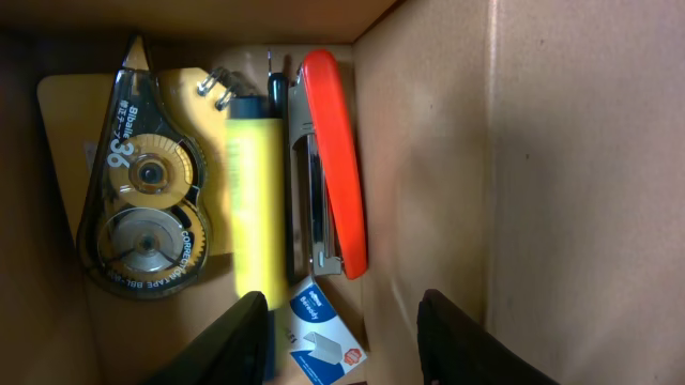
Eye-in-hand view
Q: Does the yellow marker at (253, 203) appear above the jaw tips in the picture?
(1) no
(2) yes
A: 2
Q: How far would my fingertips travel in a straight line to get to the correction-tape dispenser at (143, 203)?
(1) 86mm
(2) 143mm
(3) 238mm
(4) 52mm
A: 1
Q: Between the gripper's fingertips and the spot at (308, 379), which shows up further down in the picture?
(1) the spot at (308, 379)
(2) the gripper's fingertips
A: 1
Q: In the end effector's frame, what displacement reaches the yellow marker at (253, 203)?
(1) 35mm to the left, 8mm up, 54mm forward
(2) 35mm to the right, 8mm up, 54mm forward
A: 1
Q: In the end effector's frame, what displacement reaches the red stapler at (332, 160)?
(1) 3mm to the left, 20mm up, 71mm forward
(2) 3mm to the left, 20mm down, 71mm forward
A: 1
